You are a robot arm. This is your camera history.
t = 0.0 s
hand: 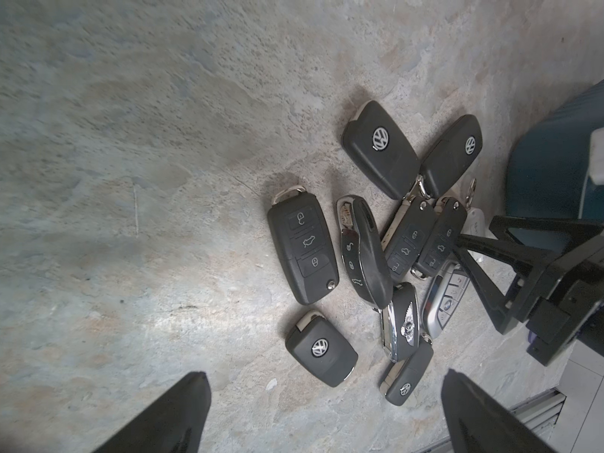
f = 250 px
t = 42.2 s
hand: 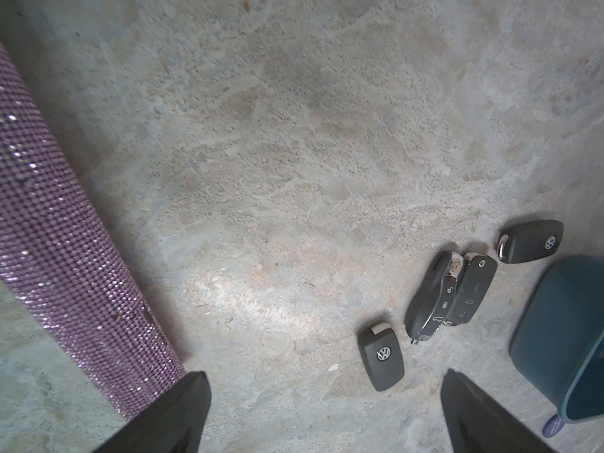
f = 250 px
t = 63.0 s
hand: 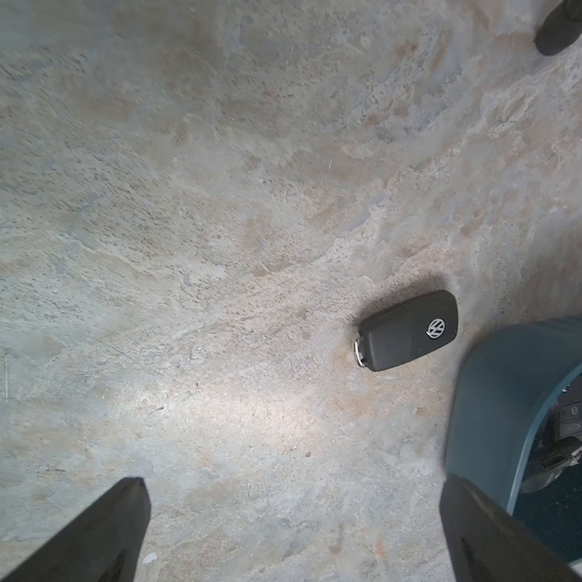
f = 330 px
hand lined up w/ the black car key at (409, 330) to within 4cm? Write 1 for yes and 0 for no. 0
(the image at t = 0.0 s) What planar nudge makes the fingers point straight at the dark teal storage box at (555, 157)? Translate 19.6cm to the right and 4.8cm up.
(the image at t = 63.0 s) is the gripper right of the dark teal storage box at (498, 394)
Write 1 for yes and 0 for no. 0
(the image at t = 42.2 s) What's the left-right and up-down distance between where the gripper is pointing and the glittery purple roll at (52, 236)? Move the gripper 11.1cm to the left and 4.3cm up.
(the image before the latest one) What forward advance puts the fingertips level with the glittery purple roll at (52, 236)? 3.0cm forward.
